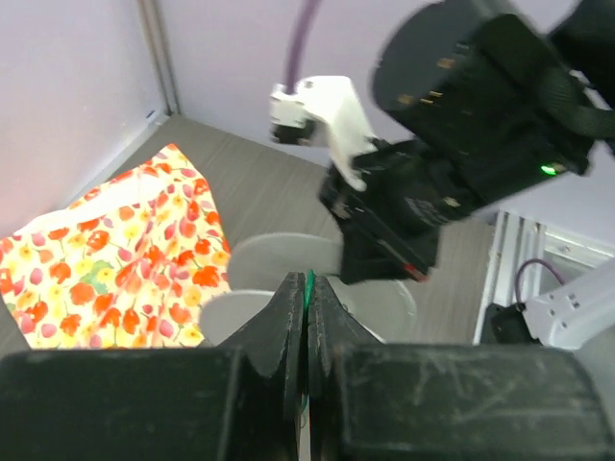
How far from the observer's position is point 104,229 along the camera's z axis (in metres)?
0.694

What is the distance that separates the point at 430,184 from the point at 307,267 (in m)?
0.162

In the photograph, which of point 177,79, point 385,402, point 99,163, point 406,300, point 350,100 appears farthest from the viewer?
point 177,79

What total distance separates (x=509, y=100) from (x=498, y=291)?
0.574 m

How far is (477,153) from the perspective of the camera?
215mm

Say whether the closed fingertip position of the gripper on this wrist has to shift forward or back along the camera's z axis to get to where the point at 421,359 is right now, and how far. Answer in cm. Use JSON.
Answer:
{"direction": "back", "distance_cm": 11.6}

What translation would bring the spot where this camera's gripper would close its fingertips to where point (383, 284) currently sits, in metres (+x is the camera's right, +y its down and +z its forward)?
(0.068, 0.029, 0.216)

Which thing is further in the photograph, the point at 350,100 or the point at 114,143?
the point at 114,143

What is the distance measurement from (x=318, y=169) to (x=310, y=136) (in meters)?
0.580

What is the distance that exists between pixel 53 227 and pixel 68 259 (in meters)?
0.075

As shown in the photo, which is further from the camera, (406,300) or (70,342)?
(70,342)

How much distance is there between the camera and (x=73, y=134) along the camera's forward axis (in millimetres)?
724

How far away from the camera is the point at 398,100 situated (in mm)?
187

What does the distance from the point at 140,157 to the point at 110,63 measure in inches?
6.99

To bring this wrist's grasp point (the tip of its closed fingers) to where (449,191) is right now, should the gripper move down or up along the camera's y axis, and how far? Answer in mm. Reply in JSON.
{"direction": "up", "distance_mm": 42}

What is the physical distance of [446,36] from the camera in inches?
6.85

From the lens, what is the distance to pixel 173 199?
2.321ft

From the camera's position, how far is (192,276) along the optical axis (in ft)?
2.143

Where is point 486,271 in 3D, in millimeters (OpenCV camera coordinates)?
(311, 71, 715)

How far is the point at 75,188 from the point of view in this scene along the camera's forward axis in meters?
0.768

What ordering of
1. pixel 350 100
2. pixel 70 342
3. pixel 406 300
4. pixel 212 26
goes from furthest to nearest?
1. pixel 212 26
2. pixel 70 342
3. pixel 406 300
4. pixel 350 100

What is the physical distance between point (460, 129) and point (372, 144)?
0.100 meters

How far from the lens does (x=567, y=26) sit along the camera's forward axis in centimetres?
20.5

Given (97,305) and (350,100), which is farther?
(97,305)

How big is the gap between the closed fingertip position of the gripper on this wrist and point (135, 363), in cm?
11.7

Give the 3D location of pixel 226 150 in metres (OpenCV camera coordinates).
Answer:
(-0.166, -0.164, 0.852)

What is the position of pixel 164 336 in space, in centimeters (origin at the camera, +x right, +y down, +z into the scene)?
(-20.7, 15.4, 60.1)
